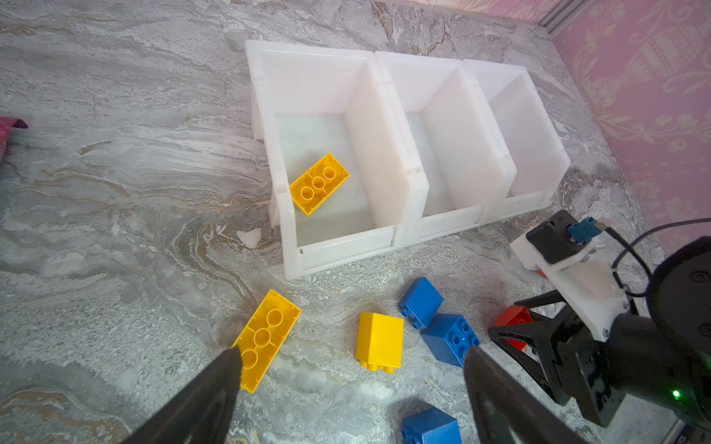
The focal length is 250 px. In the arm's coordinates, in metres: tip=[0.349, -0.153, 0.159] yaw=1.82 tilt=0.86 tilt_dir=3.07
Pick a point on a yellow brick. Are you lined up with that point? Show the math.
Yellow brick: at (381, 329)
Spot straight below the gripper: (294, 334)
Offset right in the image: about 0.071 m
Offset up in the image: about 0.004 m
Image right, in the arm's axes = (cos(yaw), sin(yaw)) = (cos(1.82), sin(1.82)) = (-0.247, 0.969)
Image up, in the arm's axes = (-sin(yaw), cos(yaw)) = (-0.969, -0.247)
Move = offset right * image right + offset up * image up = 0.071 * (-0.247, 0.969) + 0.004 * (-0.969, -0.247) = (-0.021, 0.068) m
New position = tip + move = (0.349, -0.153) + (-0.021, 0.068) = (0.328, -0.085) m
Distance to move = sqrt((-0.021)^2 + 0.068^2) = 0.071 m
Lined up (within 0.02 m)? 0.071 >= 0.02, so no
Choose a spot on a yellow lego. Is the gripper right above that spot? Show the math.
Yellow lego: at (267, 329)
Spot straight below the gripper: (294, 334)
Offset right in the image: about -0.024 m
Offset up in the image: about 0.006 m
Image right, in the arm's axes = (cos(yaw), sin(yaw)) = (cos(1.82), sin(1.82)) = (-0.247, 0.969)
Image up, in the arm's axes = (-sin(yaw), cos(yaw)) = (-0.969, -0.247)
Move = offset right * image right + offset up * image up = -0.024 * (-0.247, 0.969) + 0.006 * (-0.969, -0.247) = (0.000, -0.025) m
New position = tip + move = (0.349, -0.153) + (0.000, -0.025) = (0.349, -0.178) m
Distance to move = sqrt(0.000^2 + (-0.025)^2) = 0.025 m
Lined up (within 0.02 m)? 0.025 >= 0.02, so no
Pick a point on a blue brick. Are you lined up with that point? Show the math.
Blue brick: at (420, 302)
Spot straight below the gripper: (294, 334)
Offset right in the image: about 0.125 m
Offset up in the image: about 0.026 m
Image right, in the arm's axes = (cos(yaw), sin(yaw)) = (cos(1.82), sin(1.82)) = (-0.247, 0.969)
Image up, in the arm's axes = (-sin(yaw), cos(yaw)) = (-0.969, -0.247)
Move = offset right * image right + offset up * image up = 0.125 * (-0.247, 0.969) + 0.026 * (-0.969, -0.247) = (-0.056, 0.115) m
New position = tip + move = (0.349, -0.153) + (-0.056, 0.115) = (0.293, -0.038) m
Distance to move = sqrt((-0.056)^2 + 0.115^2) = 0.128 m
Lined up (within 0.02 m)? 0.128 >= 0.02, so no
